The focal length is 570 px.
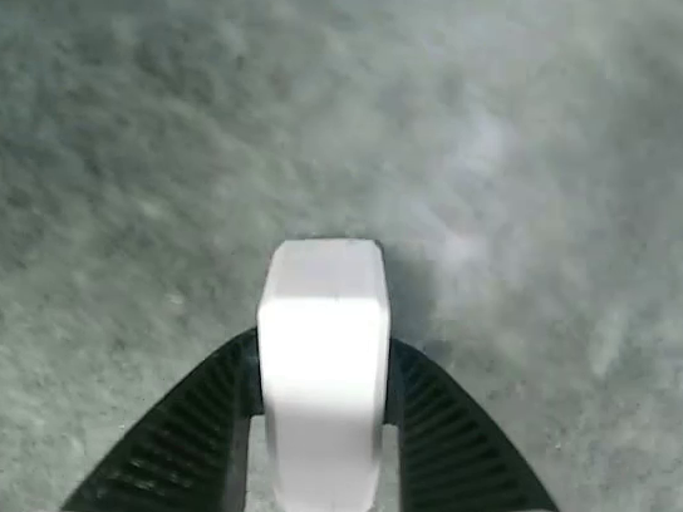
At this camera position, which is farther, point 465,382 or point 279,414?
point 465,382

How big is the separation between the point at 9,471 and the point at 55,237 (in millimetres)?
77

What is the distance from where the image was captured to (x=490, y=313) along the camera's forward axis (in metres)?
0.122

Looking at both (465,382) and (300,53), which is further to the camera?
(465,382)

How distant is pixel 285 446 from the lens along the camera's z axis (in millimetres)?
112

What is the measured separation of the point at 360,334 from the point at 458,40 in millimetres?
53

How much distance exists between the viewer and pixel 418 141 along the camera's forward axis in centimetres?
10.6

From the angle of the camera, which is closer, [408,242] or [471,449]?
[471,449]

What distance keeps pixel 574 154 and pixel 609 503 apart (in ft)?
0.315

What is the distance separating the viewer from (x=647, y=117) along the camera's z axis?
101mm

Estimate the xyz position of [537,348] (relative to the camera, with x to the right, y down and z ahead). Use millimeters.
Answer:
(43, 20, 126)

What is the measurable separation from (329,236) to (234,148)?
0.084 ft

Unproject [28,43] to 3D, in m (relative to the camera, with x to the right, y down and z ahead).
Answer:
(-0.056, -0.038, 0.101)

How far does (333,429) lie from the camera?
109 mm

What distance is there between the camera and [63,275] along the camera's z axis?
0.123 metres

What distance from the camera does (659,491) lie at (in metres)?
0.144

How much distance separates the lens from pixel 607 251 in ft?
0.374
